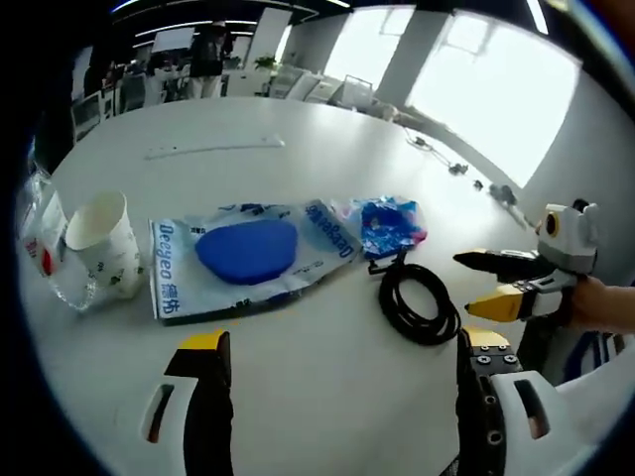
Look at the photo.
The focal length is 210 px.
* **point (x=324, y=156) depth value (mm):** 425
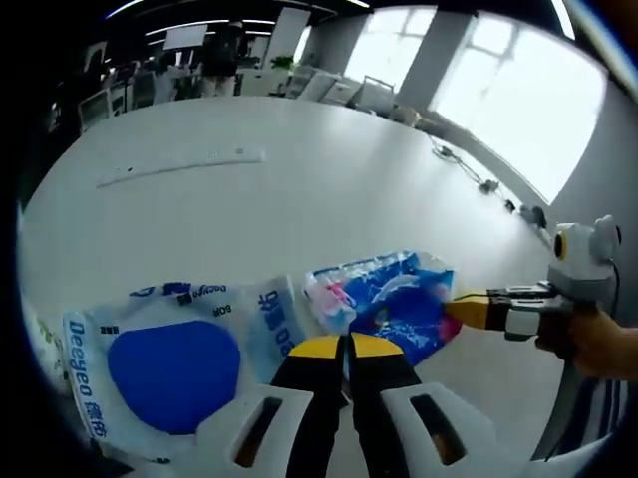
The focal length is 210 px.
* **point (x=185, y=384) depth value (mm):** 81
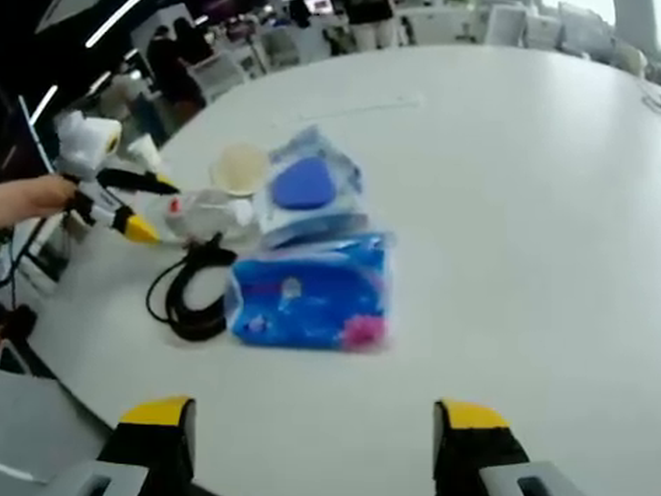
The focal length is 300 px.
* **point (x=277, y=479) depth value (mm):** 151
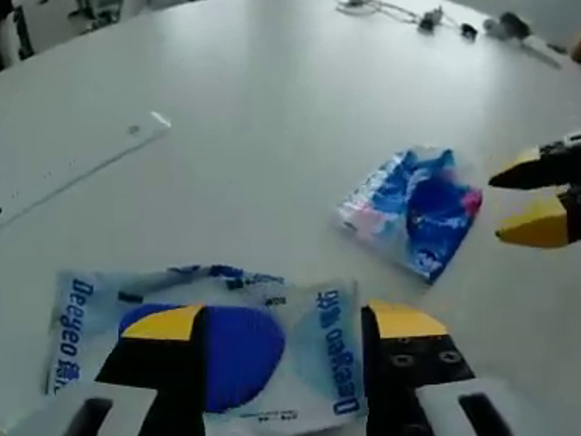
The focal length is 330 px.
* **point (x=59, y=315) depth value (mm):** 180
